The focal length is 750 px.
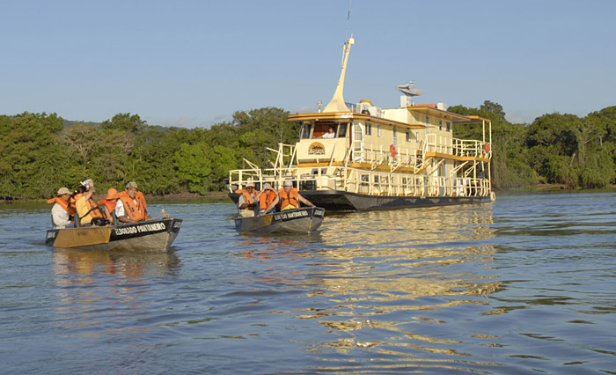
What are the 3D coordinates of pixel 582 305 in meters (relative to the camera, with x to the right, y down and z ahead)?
(3.63, 1.57, 9.88)

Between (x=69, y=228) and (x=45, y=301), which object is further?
(x=69, y=228)

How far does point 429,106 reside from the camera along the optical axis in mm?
41281

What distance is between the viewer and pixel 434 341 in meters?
8.03

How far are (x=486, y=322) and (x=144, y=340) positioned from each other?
400 cm

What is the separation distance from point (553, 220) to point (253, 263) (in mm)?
15690

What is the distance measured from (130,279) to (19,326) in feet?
13.6

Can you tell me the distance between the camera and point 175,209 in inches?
1794

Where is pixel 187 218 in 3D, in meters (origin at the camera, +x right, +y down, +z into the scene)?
(-5.38, 1.40, 33.47)

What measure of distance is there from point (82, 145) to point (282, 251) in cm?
6046

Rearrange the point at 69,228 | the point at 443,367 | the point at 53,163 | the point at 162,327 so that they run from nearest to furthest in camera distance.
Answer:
the point at 443,367 < the point at 162,327 < the point at 69,228 < the point at 53,163

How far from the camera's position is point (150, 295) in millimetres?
11594

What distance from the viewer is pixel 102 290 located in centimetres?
1225

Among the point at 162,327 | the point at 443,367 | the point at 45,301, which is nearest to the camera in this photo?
the point at 443,367

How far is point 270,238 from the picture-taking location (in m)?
21.5

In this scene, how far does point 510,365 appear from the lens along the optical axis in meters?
7.11

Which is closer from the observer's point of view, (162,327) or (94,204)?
(162,327)

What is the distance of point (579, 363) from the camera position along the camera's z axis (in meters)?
7.12

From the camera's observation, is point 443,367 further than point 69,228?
No

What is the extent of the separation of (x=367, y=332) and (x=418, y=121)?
34.3 m

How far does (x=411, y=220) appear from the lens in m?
28.5

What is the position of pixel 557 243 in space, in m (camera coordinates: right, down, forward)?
(6.11, 1.37, 18.28)

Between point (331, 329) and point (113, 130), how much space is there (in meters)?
71.6
